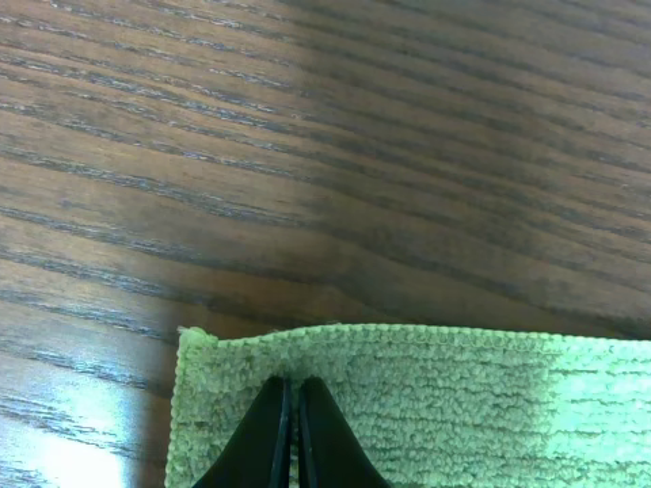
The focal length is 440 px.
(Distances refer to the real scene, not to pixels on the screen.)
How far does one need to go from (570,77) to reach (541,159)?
0.023m

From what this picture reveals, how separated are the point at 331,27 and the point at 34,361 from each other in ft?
0.337

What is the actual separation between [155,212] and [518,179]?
88 mm

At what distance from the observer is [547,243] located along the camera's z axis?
0.368 feet

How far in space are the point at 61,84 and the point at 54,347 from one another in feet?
0.195

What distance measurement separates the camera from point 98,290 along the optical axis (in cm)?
9.4

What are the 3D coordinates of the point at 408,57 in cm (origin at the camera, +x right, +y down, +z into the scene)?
(2.0, -4.6, 10.9)

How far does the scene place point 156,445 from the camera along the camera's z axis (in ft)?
0.307

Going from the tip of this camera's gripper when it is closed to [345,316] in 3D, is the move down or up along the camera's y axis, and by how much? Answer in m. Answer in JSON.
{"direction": "up", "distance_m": 0.017}

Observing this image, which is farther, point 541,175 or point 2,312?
point 541,175

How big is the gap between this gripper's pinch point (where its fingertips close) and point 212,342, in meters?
0.021

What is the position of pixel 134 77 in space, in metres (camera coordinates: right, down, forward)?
(-0.044, -0.038, 0.098)

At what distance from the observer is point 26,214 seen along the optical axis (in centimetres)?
9.2

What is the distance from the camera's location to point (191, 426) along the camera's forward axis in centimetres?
9.3

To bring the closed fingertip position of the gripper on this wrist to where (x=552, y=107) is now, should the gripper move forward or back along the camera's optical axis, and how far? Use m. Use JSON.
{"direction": "forward", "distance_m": 0.020}

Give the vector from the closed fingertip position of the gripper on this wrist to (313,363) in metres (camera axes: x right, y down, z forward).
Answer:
(0.006, -0.008, 0.002)

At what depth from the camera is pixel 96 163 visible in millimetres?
96

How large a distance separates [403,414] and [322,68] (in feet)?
0.271

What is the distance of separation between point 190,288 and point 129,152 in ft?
0.111

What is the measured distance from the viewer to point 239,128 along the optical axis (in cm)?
10.2

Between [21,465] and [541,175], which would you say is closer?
[21,465]

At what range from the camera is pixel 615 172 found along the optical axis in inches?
4.58

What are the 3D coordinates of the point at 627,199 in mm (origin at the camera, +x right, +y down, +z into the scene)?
(76, -11, 116)

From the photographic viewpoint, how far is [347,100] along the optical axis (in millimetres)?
106
